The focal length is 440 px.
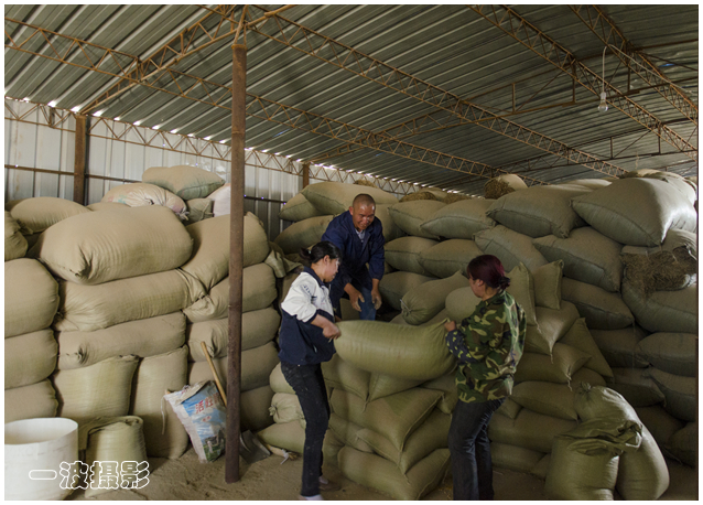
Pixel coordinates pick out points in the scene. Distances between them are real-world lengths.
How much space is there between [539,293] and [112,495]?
2.76 meters

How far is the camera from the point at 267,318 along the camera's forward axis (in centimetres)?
348

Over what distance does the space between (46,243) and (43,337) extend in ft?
1.91

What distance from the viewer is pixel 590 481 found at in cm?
217

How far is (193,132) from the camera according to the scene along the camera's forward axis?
9.12 meters

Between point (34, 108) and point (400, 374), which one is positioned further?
point (34, 108)

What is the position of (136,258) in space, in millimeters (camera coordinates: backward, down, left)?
(-2826, 39, 1376)

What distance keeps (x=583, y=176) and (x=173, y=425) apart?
55.0ft

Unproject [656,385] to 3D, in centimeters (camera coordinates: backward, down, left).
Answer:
(-280, 84, -193)

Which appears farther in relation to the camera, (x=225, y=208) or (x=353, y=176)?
(x=353, y=176)

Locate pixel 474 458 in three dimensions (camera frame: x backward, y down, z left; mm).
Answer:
(-2086, 969, -579)

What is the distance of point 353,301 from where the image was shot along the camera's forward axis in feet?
9.88

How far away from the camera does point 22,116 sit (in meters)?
7.19

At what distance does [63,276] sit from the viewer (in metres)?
2.62

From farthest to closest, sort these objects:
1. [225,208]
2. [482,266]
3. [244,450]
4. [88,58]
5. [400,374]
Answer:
[88,58] > [225,208] > [244,450] > [400,374] > [482,266]

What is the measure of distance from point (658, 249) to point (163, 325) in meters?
3.28

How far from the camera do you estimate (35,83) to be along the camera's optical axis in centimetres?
670

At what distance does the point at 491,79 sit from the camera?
803 cm

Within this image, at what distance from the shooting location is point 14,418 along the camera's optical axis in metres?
2.30

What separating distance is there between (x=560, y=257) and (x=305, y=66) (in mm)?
5124

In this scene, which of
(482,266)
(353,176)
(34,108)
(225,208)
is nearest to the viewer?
(482,266)

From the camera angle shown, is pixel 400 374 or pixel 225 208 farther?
pixel 225 208

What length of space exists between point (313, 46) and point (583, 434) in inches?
230
